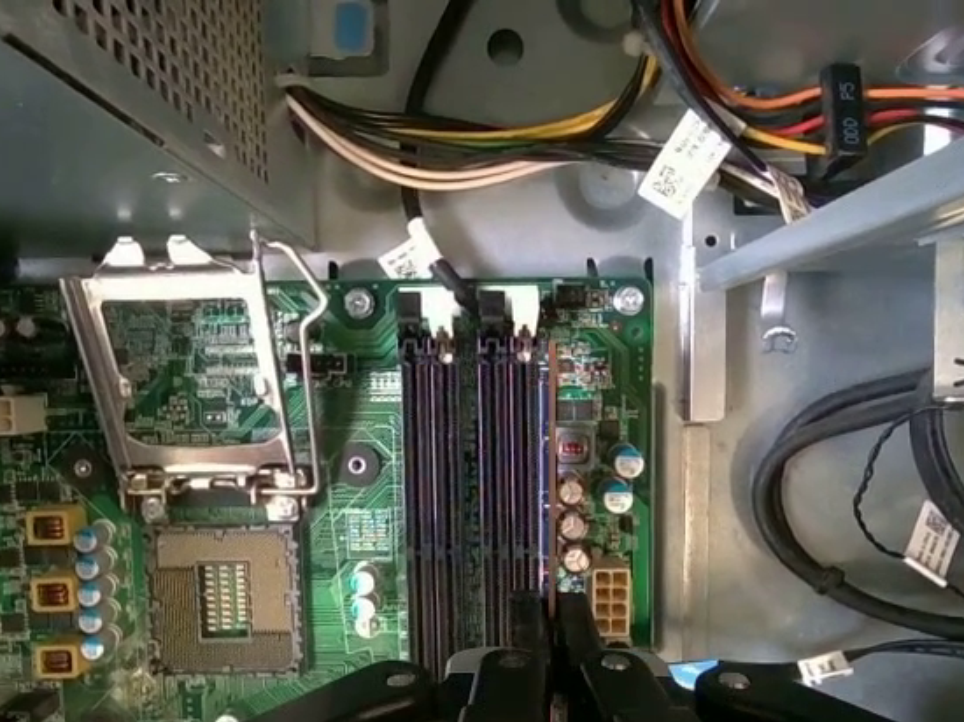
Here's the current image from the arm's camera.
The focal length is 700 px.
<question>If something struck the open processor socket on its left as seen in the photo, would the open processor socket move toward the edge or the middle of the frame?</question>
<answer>the middle</answer>
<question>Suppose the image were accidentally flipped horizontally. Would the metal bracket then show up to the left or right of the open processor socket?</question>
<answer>left</answer>
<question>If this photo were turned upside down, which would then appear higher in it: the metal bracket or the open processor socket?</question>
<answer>the open processor socket</answer>
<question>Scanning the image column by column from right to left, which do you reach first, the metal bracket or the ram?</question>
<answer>the metal bracket</answer>
